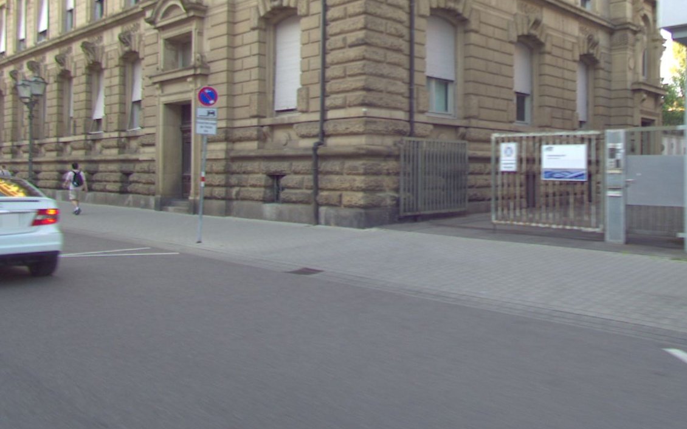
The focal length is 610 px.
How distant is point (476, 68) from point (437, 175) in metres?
3.69

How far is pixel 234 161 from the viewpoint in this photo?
1919 cm

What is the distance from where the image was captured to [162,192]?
2201 centimetres

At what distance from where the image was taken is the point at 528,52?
20413 mm

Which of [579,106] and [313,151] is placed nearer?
[313,151]

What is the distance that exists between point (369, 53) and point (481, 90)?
4.86 meters

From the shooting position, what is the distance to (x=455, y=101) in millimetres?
17733

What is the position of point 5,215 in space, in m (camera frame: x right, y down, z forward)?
(-3.75, -0.01, 7.44)

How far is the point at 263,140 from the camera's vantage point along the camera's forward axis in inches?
723

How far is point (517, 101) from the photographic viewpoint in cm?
2025

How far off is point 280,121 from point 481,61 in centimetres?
627

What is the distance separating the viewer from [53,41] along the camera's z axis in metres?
30.2

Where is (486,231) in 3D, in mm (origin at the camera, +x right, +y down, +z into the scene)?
(3200, 392, 13456)

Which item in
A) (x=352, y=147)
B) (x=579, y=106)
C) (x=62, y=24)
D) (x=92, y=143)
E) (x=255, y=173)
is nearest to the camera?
(x=352, y=147)

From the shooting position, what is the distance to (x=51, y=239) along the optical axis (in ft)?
25.4

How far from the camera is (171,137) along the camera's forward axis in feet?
72.4

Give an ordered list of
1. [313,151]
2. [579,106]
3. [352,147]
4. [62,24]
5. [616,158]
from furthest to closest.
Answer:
[62,24], [579,106], [313,151], [352,147], [616,158]

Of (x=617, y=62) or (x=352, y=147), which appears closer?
(x=352, y=147)

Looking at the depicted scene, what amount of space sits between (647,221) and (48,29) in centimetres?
3065

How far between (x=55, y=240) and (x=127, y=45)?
61.6ft

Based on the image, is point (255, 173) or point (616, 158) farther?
point (255, 173)

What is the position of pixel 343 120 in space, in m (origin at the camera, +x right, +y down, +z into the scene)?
(0.00, -2.27, 15.10)

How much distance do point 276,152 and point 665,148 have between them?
10.4m
